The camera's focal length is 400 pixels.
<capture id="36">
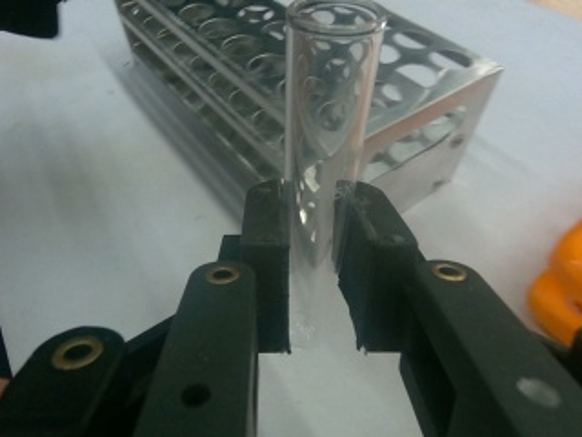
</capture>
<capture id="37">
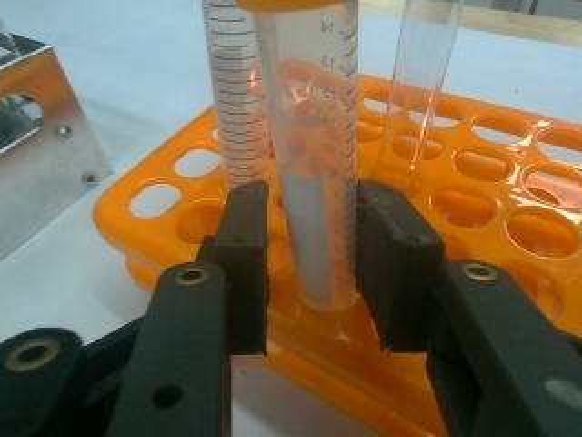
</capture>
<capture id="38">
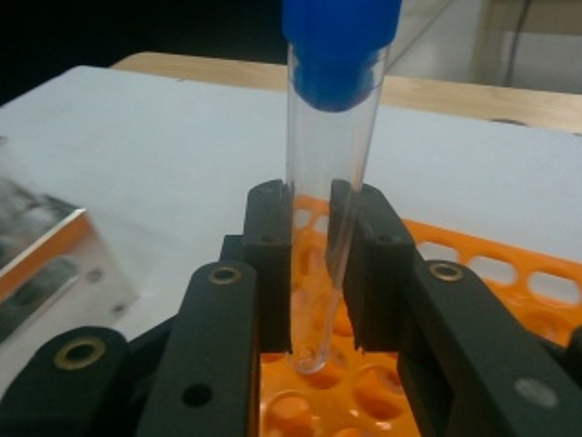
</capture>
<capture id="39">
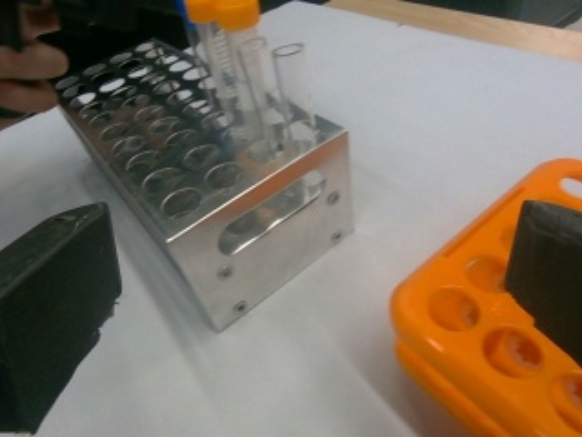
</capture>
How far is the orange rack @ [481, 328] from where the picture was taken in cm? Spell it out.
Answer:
Fourteen centimetres.
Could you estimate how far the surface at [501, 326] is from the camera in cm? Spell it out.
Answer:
Fourteen centimetres.
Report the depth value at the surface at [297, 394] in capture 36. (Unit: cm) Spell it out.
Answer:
Sixteen centimetres.
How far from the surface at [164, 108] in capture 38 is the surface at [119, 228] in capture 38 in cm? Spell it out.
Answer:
Eighteen centimetres.
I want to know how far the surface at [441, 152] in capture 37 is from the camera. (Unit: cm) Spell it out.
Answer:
Fourteen centimetres.
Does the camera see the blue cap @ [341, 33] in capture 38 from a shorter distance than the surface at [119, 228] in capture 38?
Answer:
Yes.
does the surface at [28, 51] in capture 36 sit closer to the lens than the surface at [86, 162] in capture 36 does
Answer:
No.
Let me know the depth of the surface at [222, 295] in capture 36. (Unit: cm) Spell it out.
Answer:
Seven centimetres.
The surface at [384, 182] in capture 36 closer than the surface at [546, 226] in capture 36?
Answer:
Yes.
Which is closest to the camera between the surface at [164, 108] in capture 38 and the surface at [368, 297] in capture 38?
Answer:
The surface at [368, 297] in capture 38.
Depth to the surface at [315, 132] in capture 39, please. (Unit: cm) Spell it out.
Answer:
Twenty centimetres.
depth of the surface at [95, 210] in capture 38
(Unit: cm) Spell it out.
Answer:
Thirty-one centimetres.
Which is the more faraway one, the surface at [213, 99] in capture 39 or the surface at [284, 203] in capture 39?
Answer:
The surface at [213, 99] in capture 39.
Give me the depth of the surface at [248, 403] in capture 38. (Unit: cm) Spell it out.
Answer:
Five centimetres.
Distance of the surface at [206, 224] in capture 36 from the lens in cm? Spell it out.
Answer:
Twenty-two centimetres.
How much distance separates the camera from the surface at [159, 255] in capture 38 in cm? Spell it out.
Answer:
Twenty-six centimetres.
